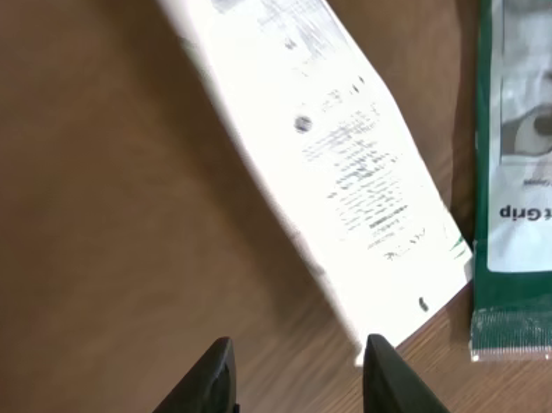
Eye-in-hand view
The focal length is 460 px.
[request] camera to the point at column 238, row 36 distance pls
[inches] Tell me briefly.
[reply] The point at column 238, row 36 is at a depth of 6.5 in.
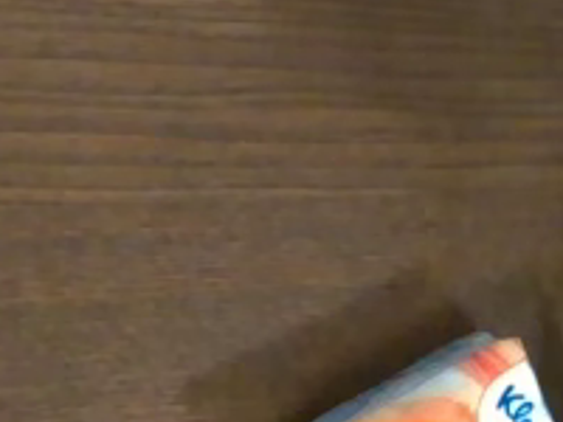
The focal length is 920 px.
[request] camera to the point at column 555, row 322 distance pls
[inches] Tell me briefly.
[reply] The point at column 555, row 322 is at a depth of 10.3 in.
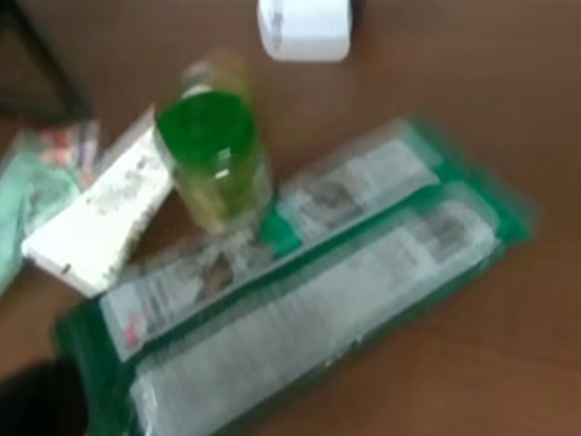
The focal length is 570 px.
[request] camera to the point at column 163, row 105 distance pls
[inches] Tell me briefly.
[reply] The point at column 163, row 105 is at a depth of 21.9 in.
